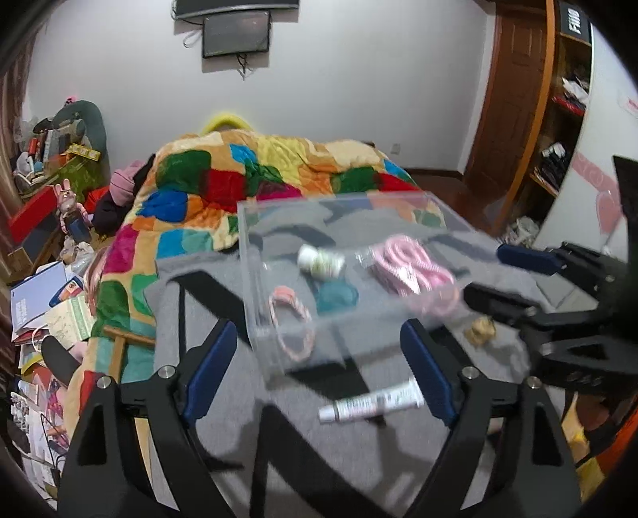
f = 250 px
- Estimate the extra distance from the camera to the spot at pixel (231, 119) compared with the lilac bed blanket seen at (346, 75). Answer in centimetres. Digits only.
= not visible
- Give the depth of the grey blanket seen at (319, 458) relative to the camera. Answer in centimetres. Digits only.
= 13.3
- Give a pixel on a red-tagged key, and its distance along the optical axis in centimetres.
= red-tagged key not found
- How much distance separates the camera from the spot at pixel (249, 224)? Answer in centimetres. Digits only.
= 26.0
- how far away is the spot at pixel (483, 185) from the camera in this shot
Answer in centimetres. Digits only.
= 189.7
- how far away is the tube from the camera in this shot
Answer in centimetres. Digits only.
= 15.9
